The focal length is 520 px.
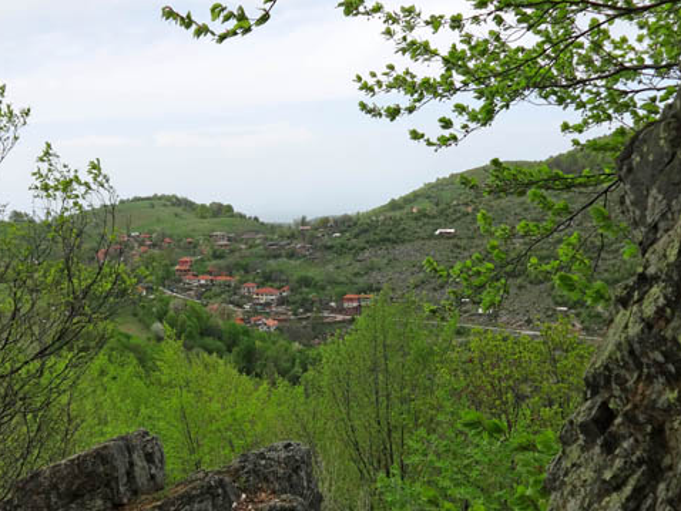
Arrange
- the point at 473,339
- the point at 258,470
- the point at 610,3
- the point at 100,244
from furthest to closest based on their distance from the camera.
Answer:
the point at 473,339
the point at 100,244
the point at 258,470
the point at 610,3

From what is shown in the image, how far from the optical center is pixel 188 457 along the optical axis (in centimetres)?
2619

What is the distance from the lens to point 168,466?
85.7ft

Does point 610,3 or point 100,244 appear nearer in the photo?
point 610,3

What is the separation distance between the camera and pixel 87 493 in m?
9.72

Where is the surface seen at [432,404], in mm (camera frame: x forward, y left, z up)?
(24034, -4209, -6890)

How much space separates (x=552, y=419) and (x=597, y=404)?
663 inches

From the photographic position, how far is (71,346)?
17.4 m

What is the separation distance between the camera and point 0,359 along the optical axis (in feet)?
42.7

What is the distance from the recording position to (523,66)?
7251mm

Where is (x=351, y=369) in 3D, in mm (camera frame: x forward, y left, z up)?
(24746, -491, -5420)

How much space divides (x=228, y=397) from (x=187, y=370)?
2.77 m

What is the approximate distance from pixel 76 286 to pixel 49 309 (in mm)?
1072

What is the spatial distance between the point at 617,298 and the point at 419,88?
15.0ft

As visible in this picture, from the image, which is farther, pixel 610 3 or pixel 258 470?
pixel 258 470

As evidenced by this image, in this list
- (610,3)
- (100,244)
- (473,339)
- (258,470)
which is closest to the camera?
(610,3)

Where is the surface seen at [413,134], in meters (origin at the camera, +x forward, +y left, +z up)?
(8.26, -1.15, 1.90)

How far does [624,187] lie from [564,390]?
1711 centimetres

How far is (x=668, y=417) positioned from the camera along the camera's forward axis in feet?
12.6

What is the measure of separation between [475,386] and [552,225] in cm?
1644

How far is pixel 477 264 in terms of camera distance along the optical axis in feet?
24.5

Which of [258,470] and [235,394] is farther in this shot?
[235,394]

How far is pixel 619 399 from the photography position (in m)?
4.24
